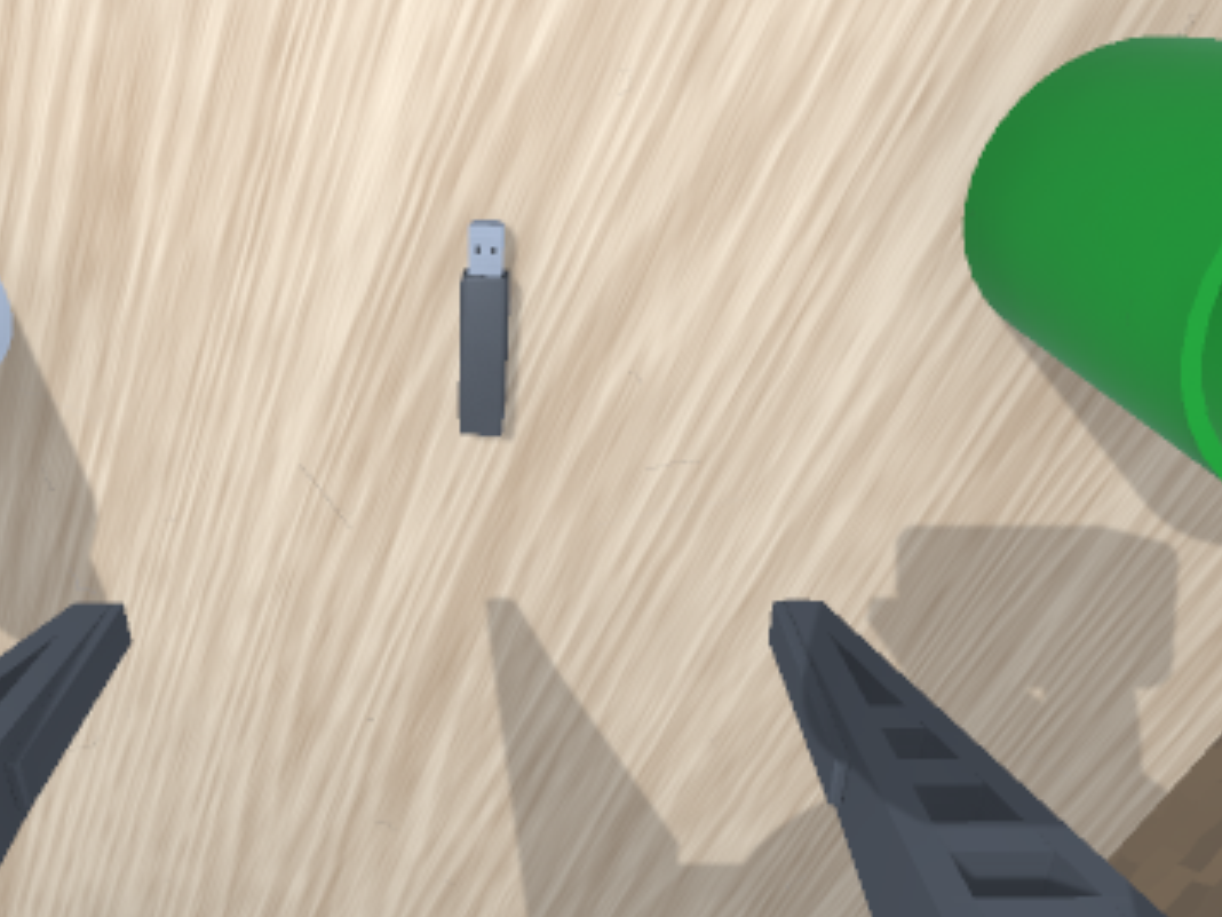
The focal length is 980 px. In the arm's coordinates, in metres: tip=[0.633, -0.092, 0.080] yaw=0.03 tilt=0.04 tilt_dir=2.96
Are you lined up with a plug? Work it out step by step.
Plug: at (485, 331)
Spot straight below the gripper: (509, 313)
Gap right in the picture ≈ -0.005 m
Gap up in the picture ≈ -0.002 m
Picture right, in the arm's axes = (cos(yaw), sin(yaw)) = (cos(0.03), sin(0.03)) = (1.000, 0.030)
Picture up, in the arm's axes = (-sin(yaw), cos(yaw)) = (-0.030, 1.000)
Move = gap right × picture right + gap up × picture up = -0.005 × (1.000, 0.030) + (-0.002) × (-0.030, 1.000) = (-0.005, -0.002) m
Target = tip + move = (0.633, -0.092) + (-0.005, -0.002) = (0.628, -0.094) m
Distance to move = √((-0.005)² + (-0.002)²) = 0.005 m
Lined up (within 0.02 m)? 0.005 < 0.02, so yes
